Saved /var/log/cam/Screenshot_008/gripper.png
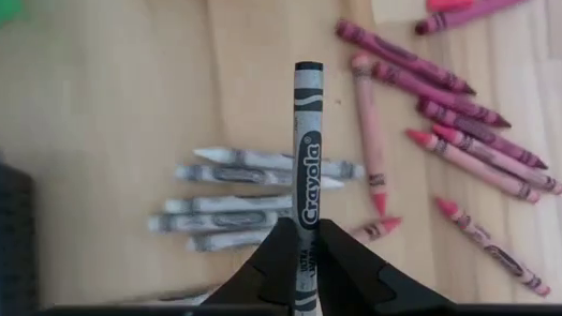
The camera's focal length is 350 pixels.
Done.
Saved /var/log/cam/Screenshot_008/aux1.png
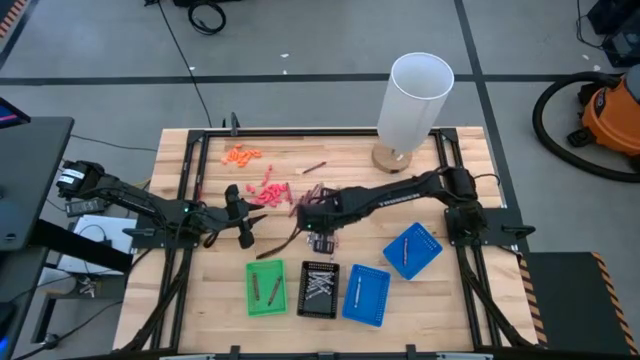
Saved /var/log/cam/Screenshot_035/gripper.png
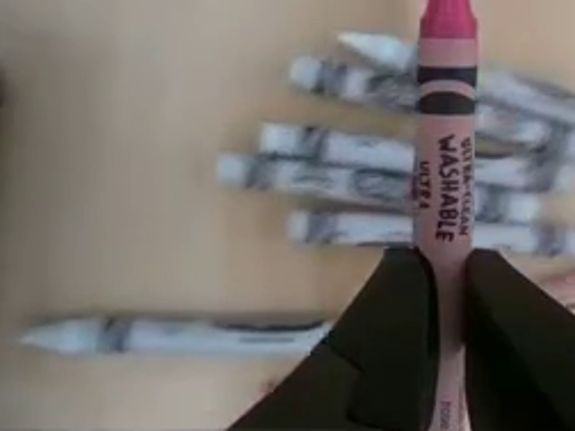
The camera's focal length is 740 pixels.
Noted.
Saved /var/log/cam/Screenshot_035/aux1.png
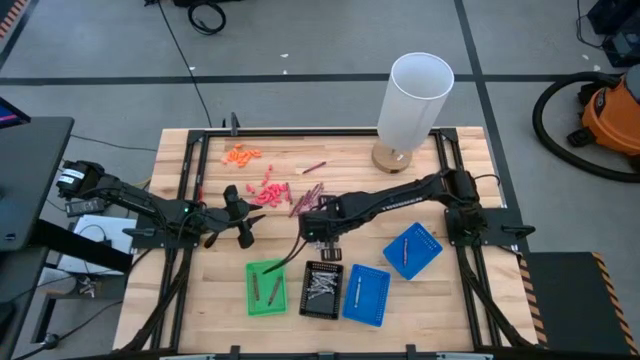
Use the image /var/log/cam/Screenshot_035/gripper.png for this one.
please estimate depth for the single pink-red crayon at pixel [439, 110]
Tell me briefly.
Looks like 98 mm.
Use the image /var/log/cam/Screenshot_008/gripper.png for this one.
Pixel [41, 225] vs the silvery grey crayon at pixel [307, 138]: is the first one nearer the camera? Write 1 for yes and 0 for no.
0
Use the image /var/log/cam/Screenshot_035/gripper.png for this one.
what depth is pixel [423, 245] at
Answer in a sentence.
It's about 102 mm away.
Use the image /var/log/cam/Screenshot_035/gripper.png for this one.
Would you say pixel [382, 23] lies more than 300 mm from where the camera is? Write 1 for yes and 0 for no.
0
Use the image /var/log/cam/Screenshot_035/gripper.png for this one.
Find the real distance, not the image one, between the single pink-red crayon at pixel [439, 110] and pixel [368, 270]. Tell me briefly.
103 mm
